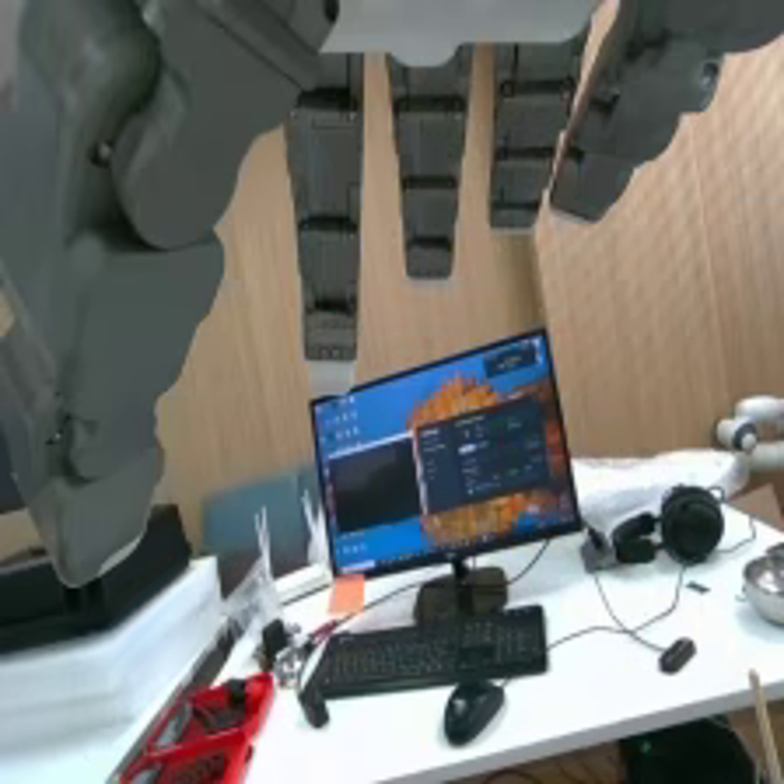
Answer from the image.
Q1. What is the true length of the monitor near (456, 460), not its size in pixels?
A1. 541 mm

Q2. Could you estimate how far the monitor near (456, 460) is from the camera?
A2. 1053 mm

